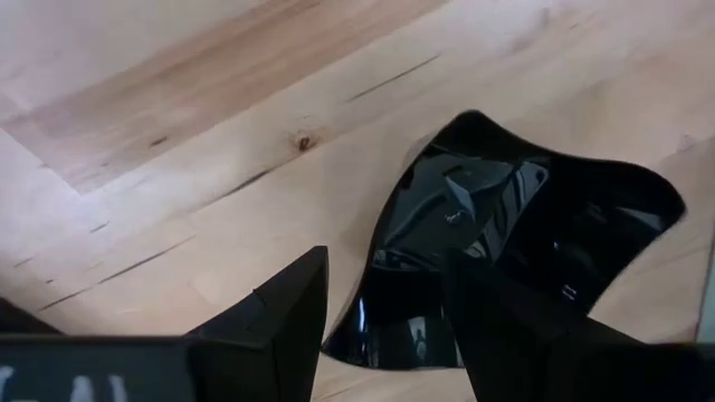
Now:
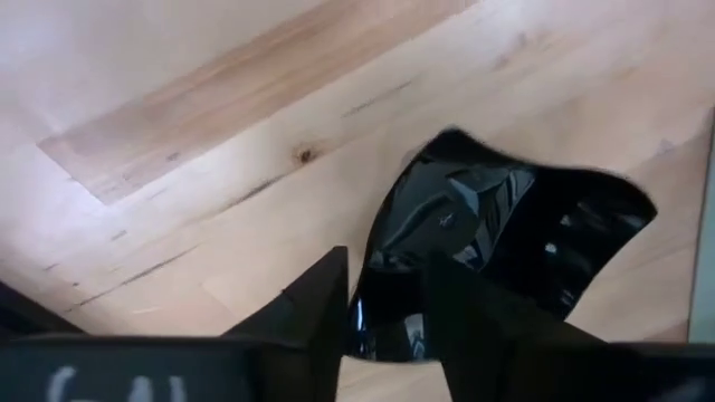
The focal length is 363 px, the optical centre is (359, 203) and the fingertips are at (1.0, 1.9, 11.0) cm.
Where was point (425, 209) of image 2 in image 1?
[429, 204]
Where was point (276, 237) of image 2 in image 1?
[269, 233]
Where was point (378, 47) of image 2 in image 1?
[386, 22]
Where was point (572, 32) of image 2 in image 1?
[600, 11]
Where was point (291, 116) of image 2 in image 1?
[289, 99]
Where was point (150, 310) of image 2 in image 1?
[134, 310]
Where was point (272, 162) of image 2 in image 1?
[268, 149]
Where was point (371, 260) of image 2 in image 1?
[374, 258]
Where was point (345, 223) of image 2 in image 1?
[343, 219]
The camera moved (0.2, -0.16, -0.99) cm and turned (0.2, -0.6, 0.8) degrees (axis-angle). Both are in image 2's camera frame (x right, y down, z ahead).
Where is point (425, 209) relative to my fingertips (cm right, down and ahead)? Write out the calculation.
Match in image 1: (429, 204)
Lens distortion: small
Without the rotation = (429, 204) rotated by (-0.2, 0.6, -0.8) degrees = (433, 204)
Parallax in x = 433 − 425 = 8 px, too small to triangulate
Depth ≈ 11.6 cm
Right of the camera = (x − centre x) × depth ÷ focal length = (425 − 359) × 11.6 ÷ 363 = 2.1 cm
Down from the camera = (y − centre y) × depth ÷ focal length = (209 − 203) × 11.6 ÷ 363 = 0.2 cm
From the fingertips = (right, down, depth) − fingertips = (2.1, 0.2, 11.6) − (1.0, 1.9, 11.0) = (1.1, -1.7, 0.6) cm
Is that point where the fingertips would close? maybe
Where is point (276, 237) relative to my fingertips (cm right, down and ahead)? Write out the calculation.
Match in image 1: (269, 233)
Lens distortion: small
Without the rotation = (269, 233) rotated by (-0.2, 0.6, -0.8) degrees = (273, 235)
Parallax in x = 273 − 276 = -3 px, too small to triangulate
Depth ≈ 13.2 cm
Right of the camera = (x − centre x) × depth ÷ focal length = (276 − 359) × 13.2 ÷ 363 = -3.0 cm
Down from the camera = (y − centre y) × depth ÷ focal length = (237 − 203) × 13.2 ÷ 363 = 1.2 cm
From the fingertips = (right, down, depth) − fingertips = (-3.0, 1.2, 13.2) − (1.0, 1.9, 11.0) = (-4.0, -0.7, 2.2) cm
Is that point where the fingertips would close? no
